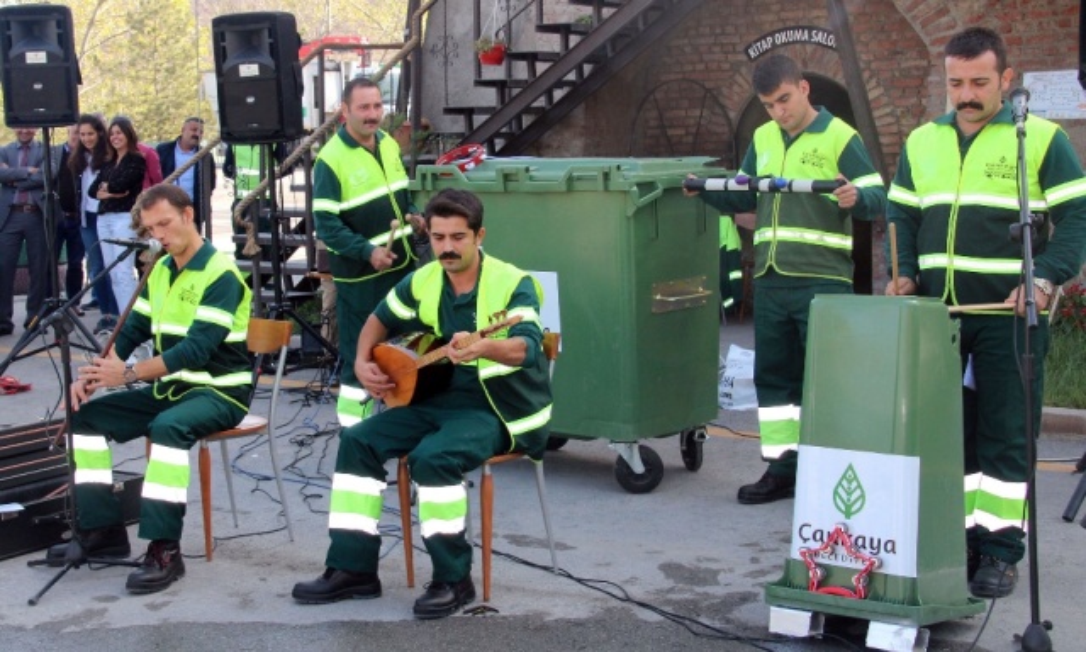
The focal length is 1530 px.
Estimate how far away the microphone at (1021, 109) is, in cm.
489.8
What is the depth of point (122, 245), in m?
6.590
